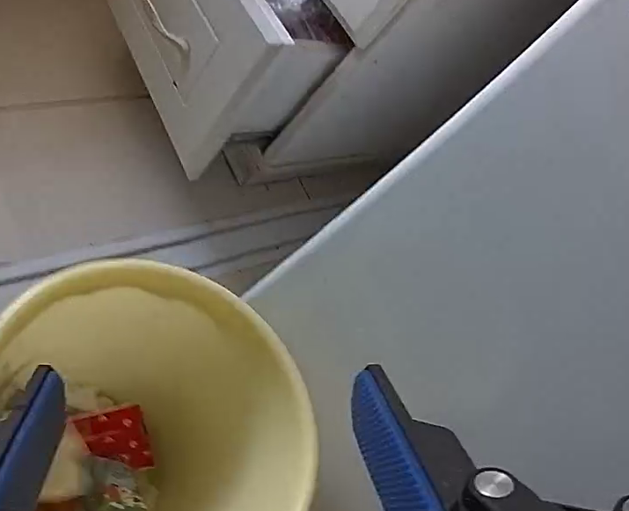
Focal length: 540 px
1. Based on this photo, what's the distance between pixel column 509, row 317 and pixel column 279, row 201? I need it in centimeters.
51.8 centimeters
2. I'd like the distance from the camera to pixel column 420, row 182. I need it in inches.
12.5 inches
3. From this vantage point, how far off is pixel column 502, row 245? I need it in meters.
0.292 meters
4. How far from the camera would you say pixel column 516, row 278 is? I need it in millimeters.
291 millimeters
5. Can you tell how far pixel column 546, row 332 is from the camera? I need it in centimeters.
28.5 centimeters
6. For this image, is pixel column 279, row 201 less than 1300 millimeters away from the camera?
yes
